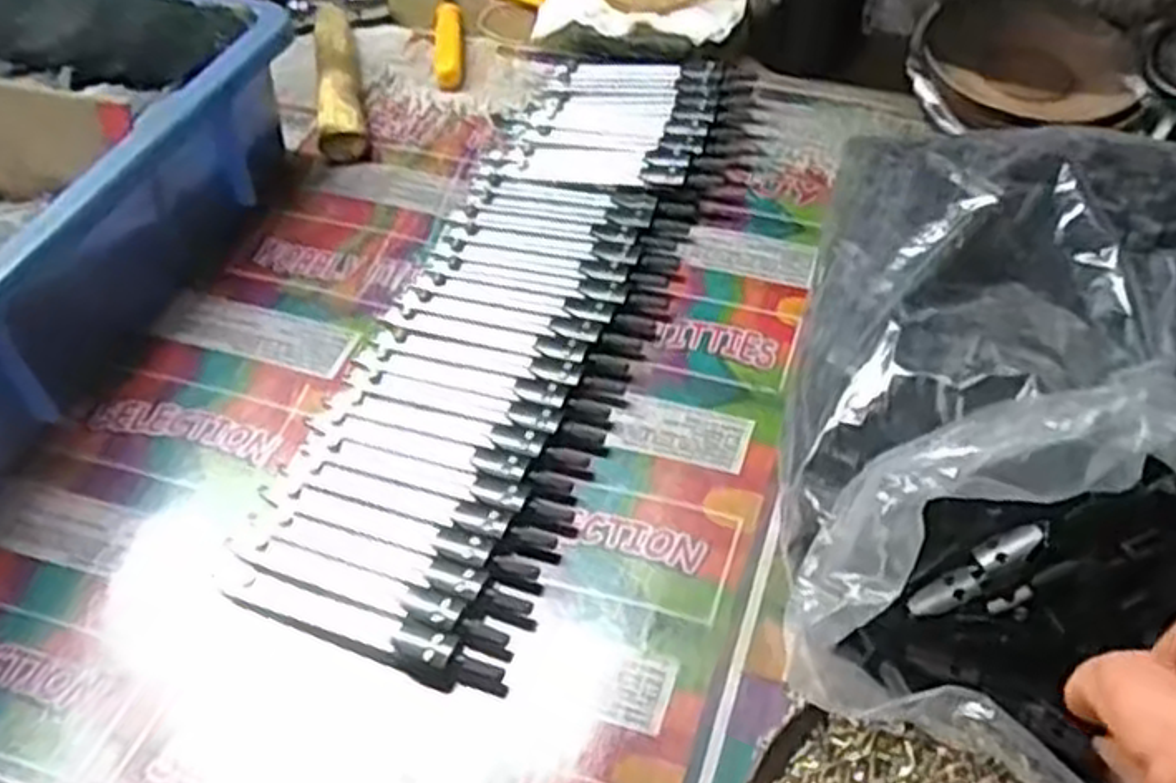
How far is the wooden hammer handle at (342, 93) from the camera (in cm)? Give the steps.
Opposite edges: (329, 3), (345, 164)
Real span ≈ 8.9 cm
Span in the image = √((345 − 329)² + (164 − 3)²) = 162 px
Focal length ≈ 1050 px
Depth = focal length × real span / span in the image = 1050 × 8.9 / 162 = 57.7 cm
